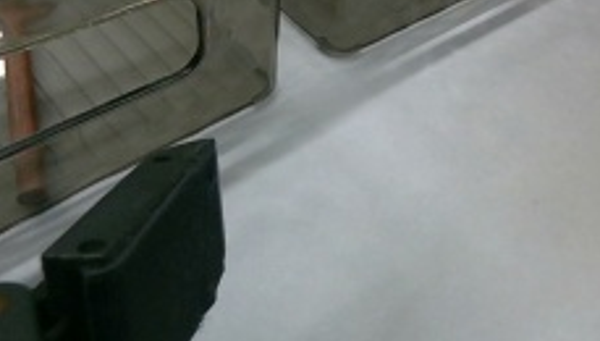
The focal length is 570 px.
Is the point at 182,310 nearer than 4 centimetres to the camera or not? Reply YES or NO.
NO
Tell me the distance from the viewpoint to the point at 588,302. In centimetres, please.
17.1 centimetres, roughly.
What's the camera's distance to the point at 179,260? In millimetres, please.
Close to 83 millimetres.
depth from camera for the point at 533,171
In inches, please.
I'd say 8.0 inches.
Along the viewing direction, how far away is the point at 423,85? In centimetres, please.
The point at 423,85 sits about 22.9 centimetres away.
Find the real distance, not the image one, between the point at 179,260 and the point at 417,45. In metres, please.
Roughly 0.187 metres in a straight line.
